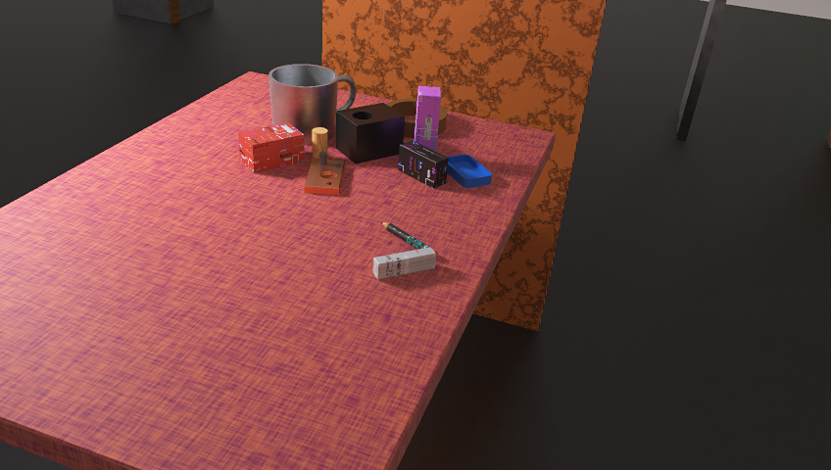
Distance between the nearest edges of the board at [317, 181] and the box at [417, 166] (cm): 7.3 cm
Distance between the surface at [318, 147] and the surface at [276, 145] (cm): 5.9 cm
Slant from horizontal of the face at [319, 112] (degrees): 87°
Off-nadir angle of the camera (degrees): 58°
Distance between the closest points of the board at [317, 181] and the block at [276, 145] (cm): 1.4 cm
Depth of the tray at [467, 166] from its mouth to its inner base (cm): 0.9 cm
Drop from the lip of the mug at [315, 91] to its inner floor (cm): 8.0 cm
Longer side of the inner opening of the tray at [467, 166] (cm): 6.3 cm
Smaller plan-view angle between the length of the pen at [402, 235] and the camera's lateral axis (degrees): 46°
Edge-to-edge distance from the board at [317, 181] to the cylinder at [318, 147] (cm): 0.8 cm
